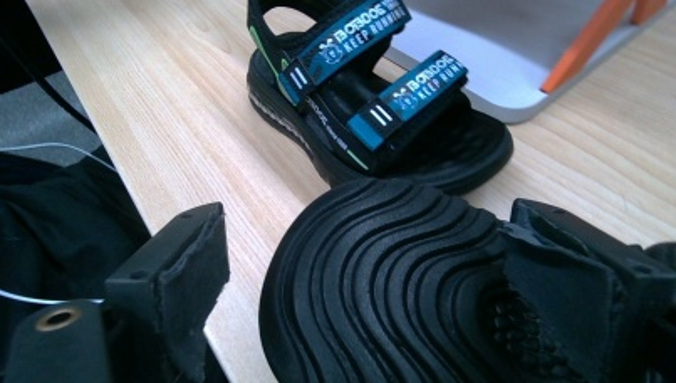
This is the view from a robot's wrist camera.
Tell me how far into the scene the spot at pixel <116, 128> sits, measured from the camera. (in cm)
Approximately 27.7 centimetres.

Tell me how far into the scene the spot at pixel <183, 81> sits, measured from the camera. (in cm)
Approximately 30.2 centimetres.

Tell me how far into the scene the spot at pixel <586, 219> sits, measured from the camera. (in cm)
Approximately 19.8 centimetres.

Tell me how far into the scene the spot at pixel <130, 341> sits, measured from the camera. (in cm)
Approximately 6.2 centimetres.

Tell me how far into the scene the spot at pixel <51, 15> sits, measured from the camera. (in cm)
Approximately 39.4 centimetres.

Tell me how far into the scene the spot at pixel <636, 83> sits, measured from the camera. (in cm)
Approximately 25.2 centimetres.

